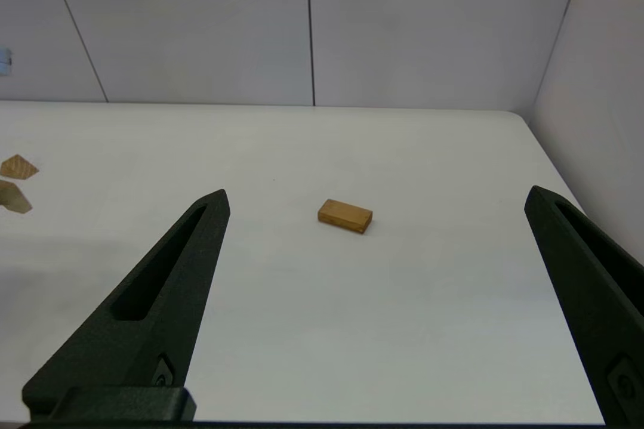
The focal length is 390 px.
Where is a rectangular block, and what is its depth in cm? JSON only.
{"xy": [345, 216], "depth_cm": 44.5}
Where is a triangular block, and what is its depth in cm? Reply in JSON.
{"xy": [17, 167], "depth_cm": 53.9}
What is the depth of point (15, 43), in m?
0.666
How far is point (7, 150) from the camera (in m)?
0.607
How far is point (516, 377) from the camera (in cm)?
30.9
